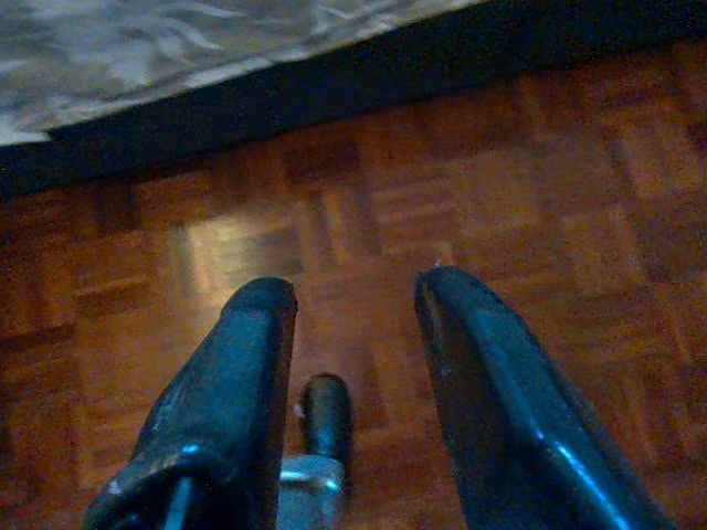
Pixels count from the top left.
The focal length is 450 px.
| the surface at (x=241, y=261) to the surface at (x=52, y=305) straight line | 32.9 cm |
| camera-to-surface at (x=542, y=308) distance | 69.9 cm |
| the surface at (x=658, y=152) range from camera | 72.3 cm |
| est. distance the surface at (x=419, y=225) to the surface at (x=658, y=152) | 41.0 cm |
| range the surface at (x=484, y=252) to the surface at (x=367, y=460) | 36.9 cm |
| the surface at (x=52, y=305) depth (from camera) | 73.8 cm |
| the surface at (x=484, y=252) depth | 71.1 cm |
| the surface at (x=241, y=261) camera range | 71.8 cm |
